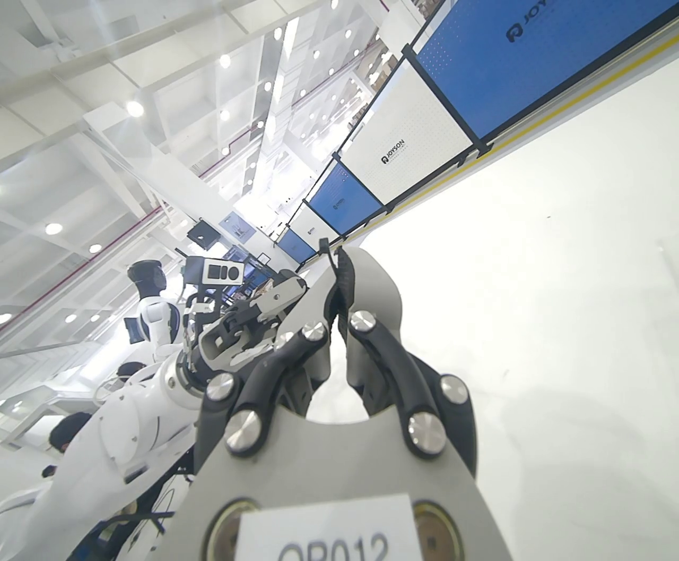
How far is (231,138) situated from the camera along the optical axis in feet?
22.13

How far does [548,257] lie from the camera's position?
218 mm

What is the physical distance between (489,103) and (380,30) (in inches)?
276.94

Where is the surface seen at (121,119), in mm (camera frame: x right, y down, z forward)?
(-3700, -2487, 3916)

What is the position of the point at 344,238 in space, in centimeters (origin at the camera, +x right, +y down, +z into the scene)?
(3.2, -52.1, 408.6)

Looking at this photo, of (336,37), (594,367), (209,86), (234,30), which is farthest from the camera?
(336,37)

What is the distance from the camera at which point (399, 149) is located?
2489 millimetres

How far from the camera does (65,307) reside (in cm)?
576.6

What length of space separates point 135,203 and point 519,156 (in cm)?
794.3

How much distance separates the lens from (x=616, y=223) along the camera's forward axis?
18.9cm

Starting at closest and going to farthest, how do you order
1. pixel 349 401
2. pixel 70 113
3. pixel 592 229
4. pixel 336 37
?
pixel 592 229, pixel 349 401, pixel 70 113, pixel 336 37

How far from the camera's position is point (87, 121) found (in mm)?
3693

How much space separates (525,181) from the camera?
12.68 inches

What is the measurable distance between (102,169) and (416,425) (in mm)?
7173

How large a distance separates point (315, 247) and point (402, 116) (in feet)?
8.98

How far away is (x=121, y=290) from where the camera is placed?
622.2cm

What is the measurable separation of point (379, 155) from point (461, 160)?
2.765 feet

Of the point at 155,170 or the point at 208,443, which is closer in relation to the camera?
the point at 208,443

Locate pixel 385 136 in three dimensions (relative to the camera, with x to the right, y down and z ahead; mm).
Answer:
(445, -1361, 2453)

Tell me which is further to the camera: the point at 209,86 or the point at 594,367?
the point at 209,86

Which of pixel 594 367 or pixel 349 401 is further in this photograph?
pixel 349 401

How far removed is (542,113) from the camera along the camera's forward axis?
170.5 cm

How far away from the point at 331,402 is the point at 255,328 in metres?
0.16
